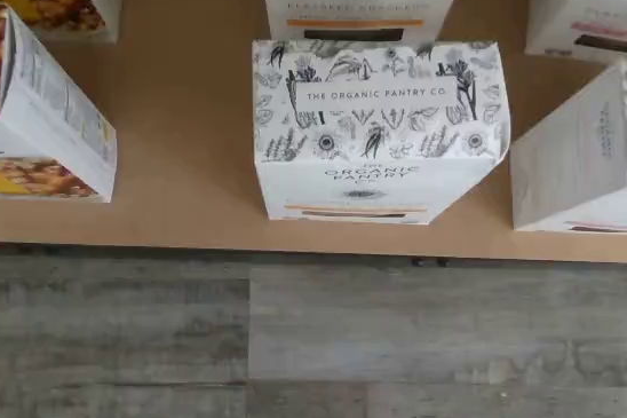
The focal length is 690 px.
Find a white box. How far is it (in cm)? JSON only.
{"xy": [377, 132], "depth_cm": 33.3}
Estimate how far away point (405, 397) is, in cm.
56.0
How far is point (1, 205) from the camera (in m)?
0.523
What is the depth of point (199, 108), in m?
0.530
